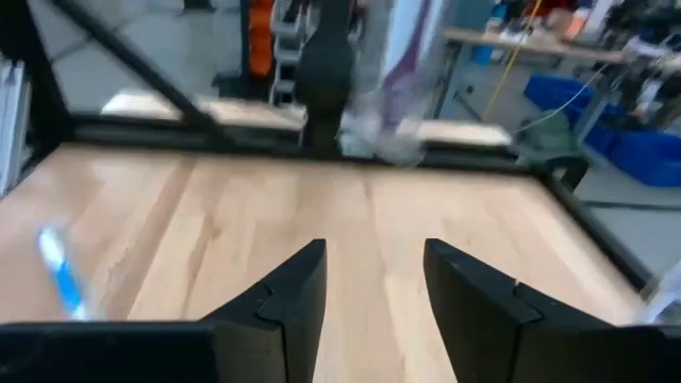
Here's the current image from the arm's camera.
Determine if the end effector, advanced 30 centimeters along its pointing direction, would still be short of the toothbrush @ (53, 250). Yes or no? No
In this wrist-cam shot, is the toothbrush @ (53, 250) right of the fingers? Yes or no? No
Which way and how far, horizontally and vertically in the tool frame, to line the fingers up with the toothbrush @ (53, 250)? 28.6 centimeters left, 10.9 centimeters down
